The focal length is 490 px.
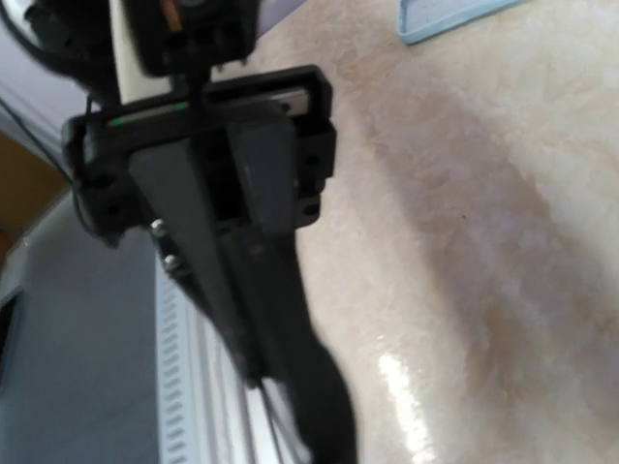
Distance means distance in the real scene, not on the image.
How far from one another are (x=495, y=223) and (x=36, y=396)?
0.51 meters

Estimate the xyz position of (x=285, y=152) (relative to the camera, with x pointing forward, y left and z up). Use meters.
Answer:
(0.157, 0.008, 0.025)

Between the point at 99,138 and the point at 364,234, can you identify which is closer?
the point at 99,138

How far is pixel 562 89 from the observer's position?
0.986ft

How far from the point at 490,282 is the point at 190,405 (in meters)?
0.23

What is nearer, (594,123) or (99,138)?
(99,138)

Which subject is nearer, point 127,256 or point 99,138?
point 99,138

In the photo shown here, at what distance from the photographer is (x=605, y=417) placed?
19.8 centimetres

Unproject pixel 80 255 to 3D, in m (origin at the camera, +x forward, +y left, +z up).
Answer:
(0.605, 0.296, -0.030)

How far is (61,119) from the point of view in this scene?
673mm

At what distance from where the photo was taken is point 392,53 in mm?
431

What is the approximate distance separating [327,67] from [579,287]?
0.34 m

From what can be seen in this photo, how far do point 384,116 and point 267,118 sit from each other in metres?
0.25

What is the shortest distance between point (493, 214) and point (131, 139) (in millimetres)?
216

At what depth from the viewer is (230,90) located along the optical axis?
0.575 ft

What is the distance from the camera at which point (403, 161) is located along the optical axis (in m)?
0.35

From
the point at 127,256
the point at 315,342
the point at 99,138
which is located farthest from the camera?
the point at 127,256

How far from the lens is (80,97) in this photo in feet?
2.16

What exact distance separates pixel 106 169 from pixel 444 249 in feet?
0.68

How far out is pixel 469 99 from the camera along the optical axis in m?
0.35

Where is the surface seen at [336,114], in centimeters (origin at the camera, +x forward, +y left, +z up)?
(43.2, -2.4, 10.4)

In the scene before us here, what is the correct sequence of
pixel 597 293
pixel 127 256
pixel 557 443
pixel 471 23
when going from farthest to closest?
pixel 127 256
pixel 471 23
pixel 597 293
pixel 557 443

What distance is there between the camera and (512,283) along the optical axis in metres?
0.26
